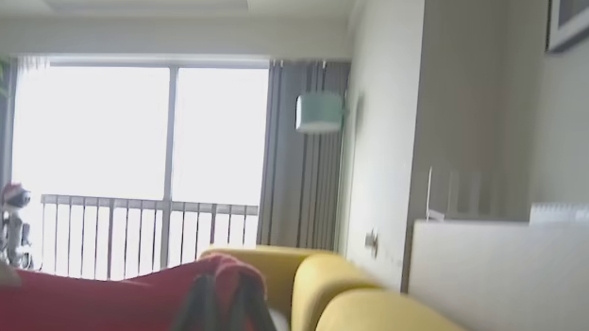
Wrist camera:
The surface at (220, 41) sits 317 cm from the camera.
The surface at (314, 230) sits 311 cm from the camera.
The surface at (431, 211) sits 154 cm from the camera.
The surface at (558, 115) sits 124 cm from the camera.
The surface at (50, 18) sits 314 cm from the camera.
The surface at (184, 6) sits 308 cm from the camera.
